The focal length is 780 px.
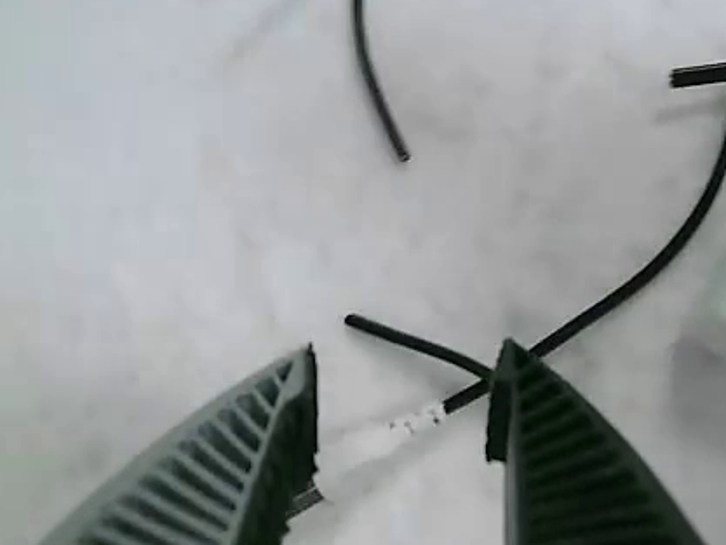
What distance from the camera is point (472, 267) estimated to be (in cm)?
22.0

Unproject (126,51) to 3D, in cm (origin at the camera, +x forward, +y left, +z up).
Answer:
(26.7, 8.1, 7.6)

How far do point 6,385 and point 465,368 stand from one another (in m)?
0.15

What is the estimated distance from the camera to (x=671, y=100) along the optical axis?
214 mm

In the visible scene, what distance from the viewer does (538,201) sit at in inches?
8.61

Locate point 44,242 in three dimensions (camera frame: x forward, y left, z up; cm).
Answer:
(25.9, 10.5, 1.0)

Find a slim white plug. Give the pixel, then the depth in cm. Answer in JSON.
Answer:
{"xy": [371, 457], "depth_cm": 21.6}

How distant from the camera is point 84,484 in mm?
237

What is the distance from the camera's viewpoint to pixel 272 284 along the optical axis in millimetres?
234

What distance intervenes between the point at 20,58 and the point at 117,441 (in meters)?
0.14

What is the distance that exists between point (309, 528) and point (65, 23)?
0.630 feet

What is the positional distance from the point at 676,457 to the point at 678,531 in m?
0.12

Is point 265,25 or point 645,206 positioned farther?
point 265,25

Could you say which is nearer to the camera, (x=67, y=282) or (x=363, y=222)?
(x=363, y=222)

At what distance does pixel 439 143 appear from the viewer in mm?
230

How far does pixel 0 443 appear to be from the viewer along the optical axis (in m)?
0.25

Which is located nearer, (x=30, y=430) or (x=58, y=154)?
(x=30, y=430)

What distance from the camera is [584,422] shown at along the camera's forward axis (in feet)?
0.36
